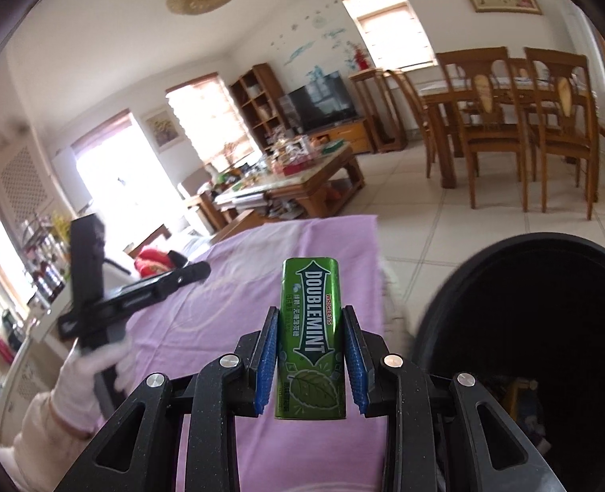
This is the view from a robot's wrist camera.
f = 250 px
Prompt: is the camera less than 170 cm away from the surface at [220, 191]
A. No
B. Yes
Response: A

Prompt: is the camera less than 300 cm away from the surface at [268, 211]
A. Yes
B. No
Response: A

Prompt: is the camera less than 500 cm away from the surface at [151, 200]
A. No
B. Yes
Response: B

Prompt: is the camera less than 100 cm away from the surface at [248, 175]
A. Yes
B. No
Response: B

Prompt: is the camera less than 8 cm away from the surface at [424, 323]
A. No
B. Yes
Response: A

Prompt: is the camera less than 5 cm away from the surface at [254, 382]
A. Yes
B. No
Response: B

